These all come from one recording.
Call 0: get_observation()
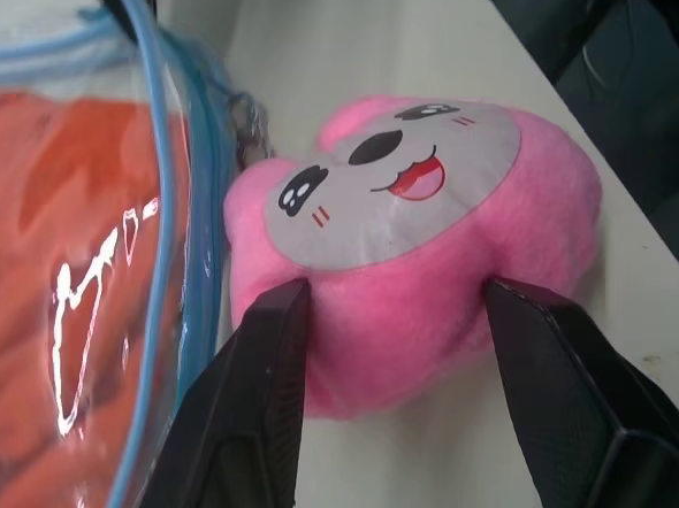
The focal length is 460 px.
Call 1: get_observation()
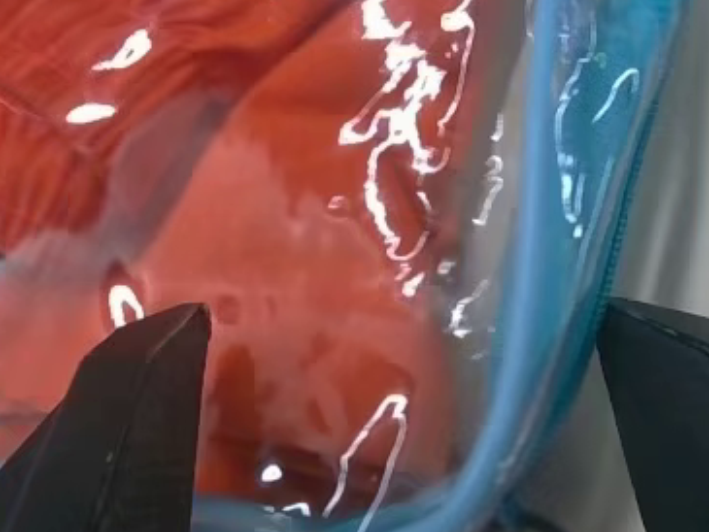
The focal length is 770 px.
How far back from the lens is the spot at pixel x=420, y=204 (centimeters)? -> Roughly 11 centimeters.
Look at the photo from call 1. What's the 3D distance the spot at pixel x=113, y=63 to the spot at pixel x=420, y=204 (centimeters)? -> Roughly 7 centimeters.
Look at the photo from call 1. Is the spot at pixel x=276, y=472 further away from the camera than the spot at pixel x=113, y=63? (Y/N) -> N.
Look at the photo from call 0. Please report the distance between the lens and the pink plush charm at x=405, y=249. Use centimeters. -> Roughly 9 centimeters.
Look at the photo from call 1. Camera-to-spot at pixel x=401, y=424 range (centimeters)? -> Roughly 10 centimeters.
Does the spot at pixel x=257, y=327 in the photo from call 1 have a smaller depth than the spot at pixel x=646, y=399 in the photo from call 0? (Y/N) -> N.
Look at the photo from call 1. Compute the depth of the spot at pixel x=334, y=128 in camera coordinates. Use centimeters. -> Roughly 12 centimeters.
